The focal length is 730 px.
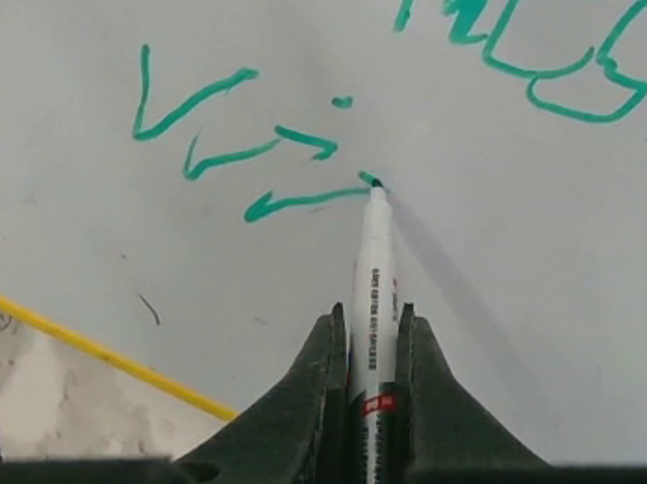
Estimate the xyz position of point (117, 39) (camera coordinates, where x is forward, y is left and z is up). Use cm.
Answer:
(19.7, 5.3, 5.3)

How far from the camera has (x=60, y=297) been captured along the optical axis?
0.255 meters

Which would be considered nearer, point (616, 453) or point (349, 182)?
point (349, 182)

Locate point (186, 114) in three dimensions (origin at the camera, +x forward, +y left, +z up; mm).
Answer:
(204, 37, 35)

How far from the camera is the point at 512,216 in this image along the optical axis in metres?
0.193

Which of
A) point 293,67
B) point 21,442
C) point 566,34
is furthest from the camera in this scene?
point 21,442

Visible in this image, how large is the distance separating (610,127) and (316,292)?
0.100 metres

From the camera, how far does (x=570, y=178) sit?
18.3 centimetres

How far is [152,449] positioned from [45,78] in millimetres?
181

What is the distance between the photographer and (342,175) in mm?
201

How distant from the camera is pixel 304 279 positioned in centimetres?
22.4

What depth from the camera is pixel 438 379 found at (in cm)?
10.8

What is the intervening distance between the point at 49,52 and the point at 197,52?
0.140 feet

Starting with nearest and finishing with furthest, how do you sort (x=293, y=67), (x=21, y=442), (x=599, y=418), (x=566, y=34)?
1. (x=566, y=34)
2. (x=293, y=67)
3. (x=599, y=418)
4. (x=21, y=442)

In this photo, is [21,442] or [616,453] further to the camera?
[21,442]

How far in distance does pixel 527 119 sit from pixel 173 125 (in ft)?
0.316

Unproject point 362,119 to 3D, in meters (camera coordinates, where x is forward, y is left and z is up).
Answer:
(0.190, -0.011, 0.032)

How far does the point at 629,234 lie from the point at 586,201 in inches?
0.60

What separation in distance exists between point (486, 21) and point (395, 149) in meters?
0.041

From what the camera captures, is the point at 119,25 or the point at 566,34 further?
the point at 119,25

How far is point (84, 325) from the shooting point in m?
0.260

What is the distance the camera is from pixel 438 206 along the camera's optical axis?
198 mm

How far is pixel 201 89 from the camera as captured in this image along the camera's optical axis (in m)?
0.199
